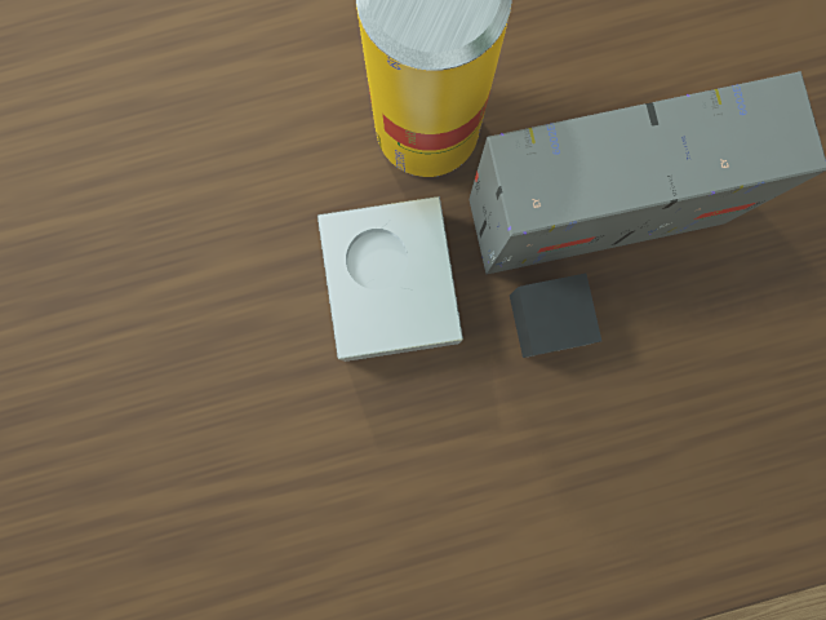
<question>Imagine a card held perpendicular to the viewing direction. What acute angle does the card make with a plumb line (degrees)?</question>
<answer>84 deg</answer>
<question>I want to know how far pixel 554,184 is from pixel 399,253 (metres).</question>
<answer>0.093 metres</answer>
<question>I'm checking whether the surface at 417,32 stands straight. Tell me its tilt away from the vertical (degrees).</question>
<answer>90 deg</answer>
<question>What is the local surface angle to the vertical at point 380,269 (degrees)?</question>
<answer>90 deg</answer>
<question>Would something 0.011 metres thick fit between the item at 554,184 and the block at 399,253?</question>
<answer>yes</answer>
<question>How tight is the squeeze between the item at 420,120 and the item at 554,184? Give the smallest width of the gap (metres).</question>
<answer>0.016 metres</answer>
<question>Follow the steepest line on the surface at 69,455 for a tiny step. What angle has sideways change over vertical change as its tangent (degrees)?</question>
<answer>90 deg</answer>
